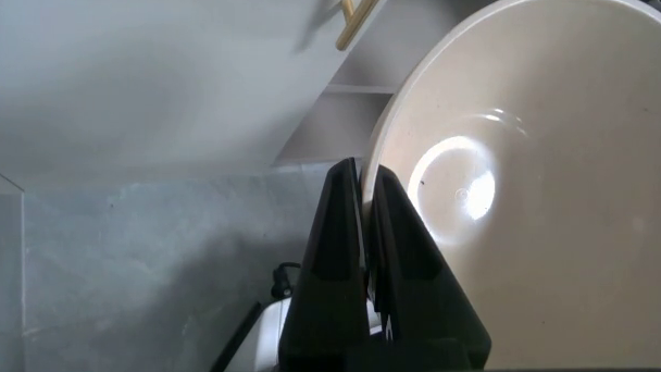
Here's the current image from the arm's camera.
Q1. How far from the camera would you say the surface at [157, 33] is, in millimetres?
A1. The camera is 290 millimetres from the surface at [157, 33].

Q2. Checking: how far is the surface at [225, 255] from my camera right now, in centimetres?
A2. 77.2 centimetres or so.

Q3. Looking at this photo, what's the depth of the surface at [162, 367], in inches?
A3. Roughly 26.5 inches.

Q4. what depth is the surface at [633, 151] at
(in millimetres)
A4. The depth is 147 millimetres.

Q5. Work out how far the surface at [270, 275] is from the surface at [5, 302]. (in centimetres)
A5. Just about 44.8 centimetres.

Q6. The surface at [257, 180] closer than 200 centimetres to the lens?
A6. yes

